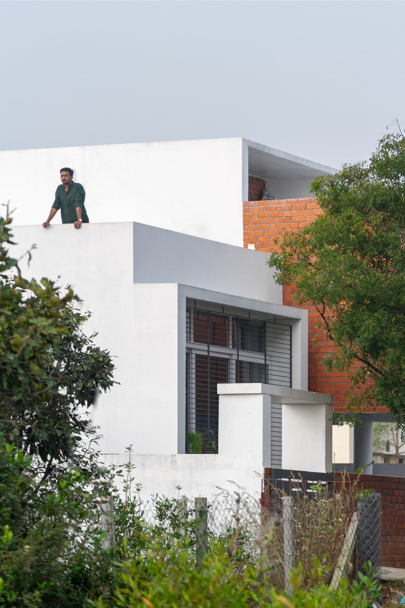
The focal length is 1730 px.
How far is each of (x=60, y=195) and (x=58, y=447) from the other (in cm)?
1184

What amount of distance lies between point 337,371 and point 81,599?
20.2 m

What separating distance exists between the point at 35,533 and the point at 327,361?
14204 millimetres

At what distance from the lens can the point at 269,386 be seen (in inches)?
911

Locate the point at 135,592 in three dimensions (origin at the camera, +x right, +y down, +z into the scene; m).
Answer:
(-0.33, 1.42, 8.54)

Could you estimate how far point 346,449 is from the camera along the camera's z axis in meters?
76.7

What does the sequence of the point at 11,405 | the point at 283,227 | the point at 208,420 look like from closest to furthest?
the point at 11,405
the point at 208,420
the point at 283,227

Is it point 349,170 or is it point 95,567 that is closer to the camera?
point 95,567

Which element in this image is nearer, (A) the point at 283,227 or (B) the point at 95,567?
(B) the point at 95,567

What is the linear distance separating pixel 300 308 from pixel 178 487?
11675mm

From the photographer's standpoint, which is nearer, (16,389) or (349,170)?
(16,389)

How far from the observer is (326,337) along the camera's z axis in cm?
2680

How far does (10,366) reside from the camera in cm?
946

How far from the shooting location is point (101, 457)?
77.9ft

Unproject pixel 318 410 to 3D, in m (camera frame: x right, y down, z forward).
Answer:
(1.85, 1.70, 27.72)

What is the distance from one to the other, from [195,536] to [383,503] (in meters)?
11.9

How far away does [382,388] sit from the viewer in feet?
75.6

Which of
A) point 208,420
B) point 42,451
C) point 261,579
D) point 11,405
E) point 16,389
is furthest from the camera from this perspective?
point 208,420

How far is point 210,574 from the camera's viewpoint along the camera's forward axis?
888cm

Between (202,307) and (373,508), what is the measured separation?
8.64m

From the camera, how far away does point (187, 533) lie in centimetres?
1623

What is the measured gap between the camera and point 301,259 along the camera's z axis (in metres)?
26.0

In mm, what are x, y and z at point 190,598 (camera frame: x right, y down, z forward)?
(-56, 1410, 8305)
